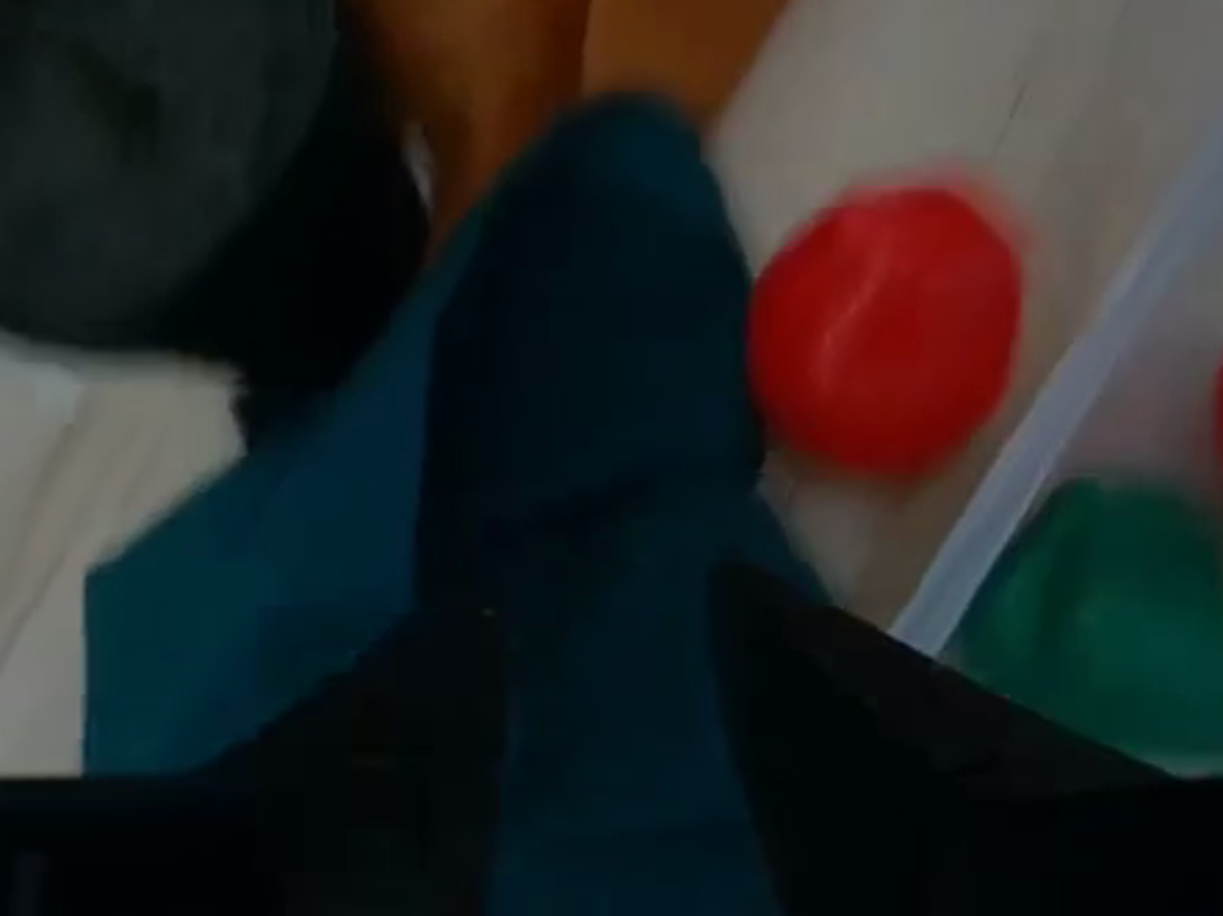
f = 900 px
Is the red tomato at x=889, y=289's width bigger than 90 mm? Yes or no? Answer: no
Of the red tomato at x=889, y=289 and the dark green cloth, which is a longer way from the camera? Answer: the dark green cloth
